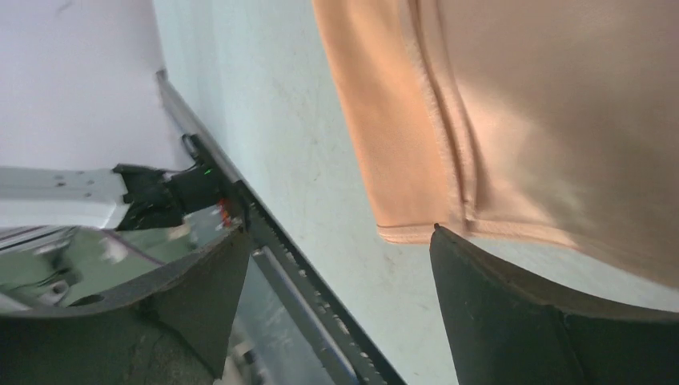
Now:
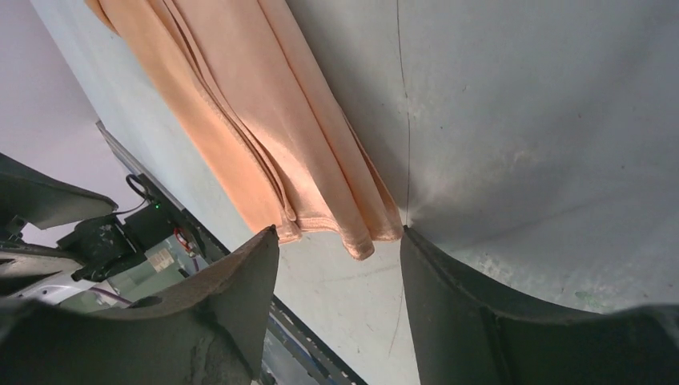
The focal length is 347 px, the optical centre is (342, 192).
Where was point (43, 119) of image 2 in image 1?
[107, 56]
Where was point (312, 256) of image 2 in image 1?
hidden
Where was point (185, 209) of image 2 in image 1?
[240, 181]
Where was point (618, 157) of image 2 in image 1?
out of view
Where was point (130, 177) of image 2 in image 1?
[186, 136]
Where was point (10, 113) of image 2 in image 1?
[78, 41]
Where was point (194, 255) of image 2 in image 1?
[230, 232]
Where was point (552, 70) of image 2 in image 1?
out of view
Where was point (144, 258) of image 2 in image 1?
[178, 221]
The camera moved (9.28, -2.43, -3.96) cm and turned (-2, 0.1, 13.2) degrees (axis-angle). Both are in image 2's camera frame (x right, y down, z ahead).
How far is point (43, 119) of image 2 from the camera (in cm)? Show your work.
Match in image 1: (107, 56)
Lens distortion: small
With the camera's turn undone = (107, 56) rotated by (2, -0.1, -13.2) degrees = (77, 100)
Parallax in x = 77 - 43 = 34 px
Pixels from centre = 77 - 342 = -265 px
Depth = (focal length · move right - pixels from centre · move ahead) / parallax = (347 · 9.28 - (-265) · (-3.96)) / 34 = (3220.16 - 1049.4) / 34 = 2170.76 / 34 = 63.8 cm
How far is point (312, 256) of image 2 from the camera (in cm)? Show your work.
Match in image 1: hidden, so can't triangulate
Depth by eye ≈ 24.6 cm
